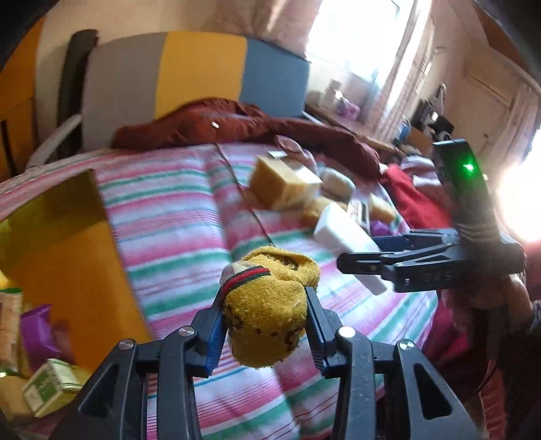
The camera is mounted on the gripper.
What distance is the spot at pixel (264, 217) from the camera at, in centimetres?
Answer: 30.0 centimetres
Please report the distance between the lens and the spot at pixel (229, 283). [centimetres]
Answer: 10.1 centimetres
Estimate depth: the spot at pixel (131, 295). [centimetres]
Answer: 17.4 centimetres
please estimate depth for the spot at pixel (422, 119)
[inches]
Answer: 68.1 inches
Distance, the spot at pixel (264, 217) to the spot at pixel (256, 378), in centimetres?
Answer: 21.2 centimetres
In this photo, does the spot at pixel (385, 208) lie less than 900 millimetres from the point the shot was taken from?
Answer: yes
